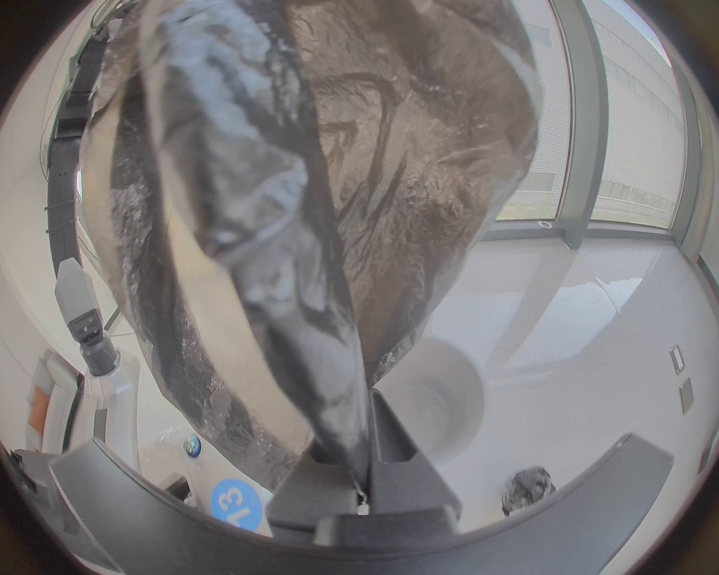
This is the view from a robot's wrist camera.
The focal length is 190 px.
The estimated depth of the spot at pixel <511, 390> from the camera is fifteen inches.
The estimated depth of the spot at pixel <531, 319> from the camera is nineteen inches.
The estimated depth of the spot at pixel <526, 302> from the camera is twenty-one inches.
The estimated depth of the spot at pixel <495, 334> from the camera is nineteen inches.
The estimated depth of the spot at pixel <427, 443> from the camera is fourteen inches.
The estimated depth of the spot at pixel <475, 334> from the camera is twenty inches.
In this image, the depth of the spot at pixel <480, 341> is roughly twenty inches.
